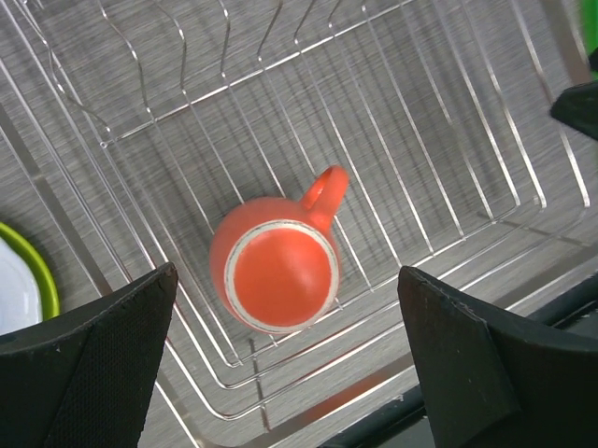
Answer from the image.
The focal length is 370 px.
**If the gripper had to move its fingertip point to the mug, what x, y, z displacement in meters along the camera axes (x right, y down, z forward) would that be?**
(-0.009, -0.001, 0.031)

